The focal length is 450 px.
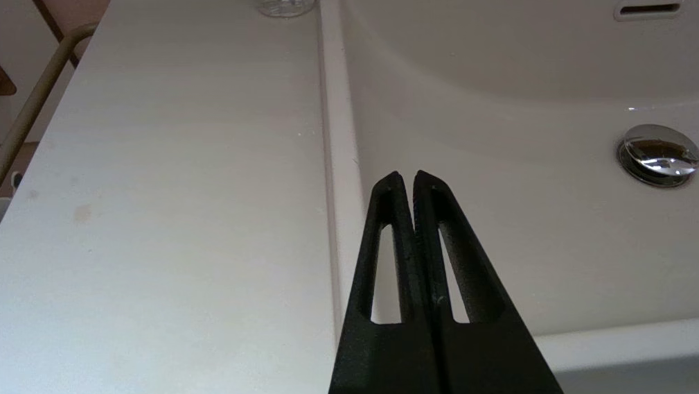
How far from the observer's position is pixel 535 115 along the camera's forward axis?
17.20 inches

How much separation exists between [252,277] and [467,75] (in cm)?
28.3

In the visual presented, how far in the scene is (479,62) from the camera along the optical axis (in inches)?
16.88

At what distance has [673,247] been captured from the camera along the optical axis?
1.069ft

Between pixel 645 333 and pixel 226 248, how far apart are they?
0.827 ft

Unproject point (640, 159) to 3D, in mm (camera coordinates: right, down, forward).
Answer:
(254, -32, 380)

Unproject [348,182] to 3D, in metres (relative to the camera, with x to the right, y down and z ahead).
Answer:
(0.000, -0.009, 0.274)

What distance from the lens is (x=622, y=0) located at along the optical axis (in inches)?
15.60

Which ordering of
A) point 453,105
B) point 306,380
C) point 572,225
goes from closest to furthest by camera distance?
point 306,380
point 572,225
point 453,105

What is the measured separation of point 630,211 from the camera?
352 mm

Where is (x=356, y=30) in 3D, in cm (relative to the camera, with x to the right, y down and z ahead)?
(0.7, -14.9, 40.8)

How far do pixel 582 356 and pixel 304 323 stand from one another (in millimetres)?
155

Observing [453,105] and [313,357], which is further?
[453,105]

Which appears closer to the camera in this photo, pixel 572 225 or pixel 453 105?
pixel 572 225

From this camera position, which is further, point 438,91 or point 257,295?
point 438,91

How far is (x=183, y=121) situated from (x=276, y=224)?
14.9 centimetres

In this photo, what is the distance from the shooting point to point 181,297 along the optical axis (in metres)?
0.294

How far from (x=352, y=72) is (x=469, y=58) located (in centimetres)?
13.1

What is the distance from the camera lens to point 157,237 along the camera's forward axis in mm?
326

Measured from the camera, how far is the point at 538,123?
0.431m

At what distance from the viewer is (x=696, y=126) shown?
0.409 meters

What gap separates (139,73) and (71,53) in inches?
7.69

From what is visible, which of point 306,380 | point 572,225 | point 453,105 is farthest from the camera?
point 453,105
